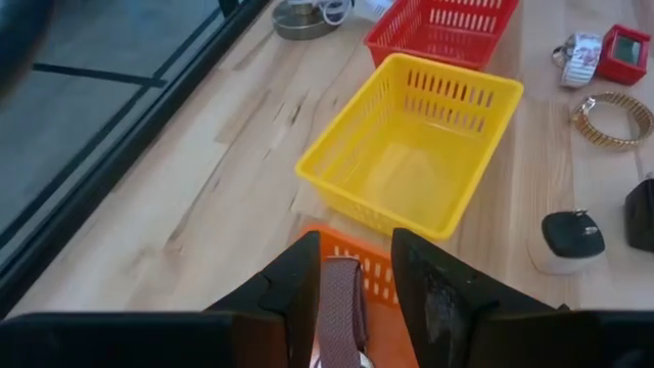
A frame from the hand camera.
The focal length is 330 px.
From where the picture was taken, the point at (121, 91) is about 203.0 centimetres away.
From where the picture was taken, the point at (137, 87) is about 202.6 centimetres away.
From where the picture was taken, the point at (161, 171) is about 33.3 centimetres away.
